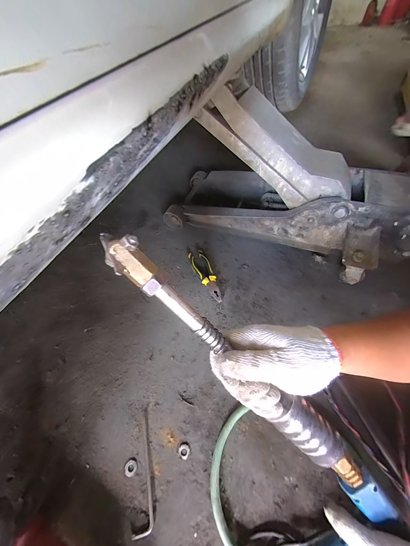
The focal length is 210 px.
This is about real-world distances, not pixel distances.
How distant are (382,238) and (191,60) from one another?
1.975 ft

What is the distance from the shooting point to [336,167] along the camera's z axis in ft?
1.885

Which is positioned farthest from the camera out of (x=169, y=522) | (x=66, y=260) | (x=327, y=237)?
(x=66, y=260)

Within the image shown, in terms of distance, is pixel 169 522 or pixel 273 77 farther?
pixel 273 77

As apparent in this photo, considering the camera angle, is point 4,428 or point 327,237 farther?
point 327,237

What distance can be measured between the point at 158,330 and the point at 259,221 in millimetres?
456

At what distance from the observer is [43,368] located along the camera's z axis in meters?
0.521

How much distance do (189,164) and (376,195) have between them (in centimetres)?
81.8

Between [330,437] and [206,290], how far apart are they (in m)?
0.427

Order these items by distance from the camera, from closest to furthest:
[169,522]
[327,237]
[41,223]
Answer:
[41,223], [169,522], [327,237]

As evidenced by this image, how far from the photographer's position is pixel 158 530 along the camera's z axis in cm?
35.3

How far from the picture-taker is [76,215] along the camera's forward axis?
16.0cm

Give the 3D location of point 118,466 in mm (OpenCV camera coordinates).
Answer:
(-169, 379, 406)

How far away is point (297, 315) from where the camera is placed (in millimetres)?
554

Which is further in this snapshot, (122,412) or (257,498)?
(122,412)

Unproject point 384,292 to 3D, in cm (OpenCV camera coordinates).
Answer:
(49.2, 5.3, 57.2)

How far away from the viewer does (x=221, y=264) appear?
0.680 meters

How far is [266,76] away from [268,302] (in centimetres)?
79.3

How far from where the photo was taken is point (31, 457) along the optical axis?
420 mm

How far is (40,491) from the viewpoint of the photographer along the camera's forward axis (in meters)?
0.388

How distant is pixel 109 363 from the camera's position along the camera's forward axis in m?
0.518

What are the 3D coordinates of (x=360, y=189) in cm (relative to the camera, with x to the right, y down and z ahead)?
(46.8, -25.2, 62.8)

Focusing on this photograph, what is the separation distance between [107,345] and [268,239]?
0.574 metres
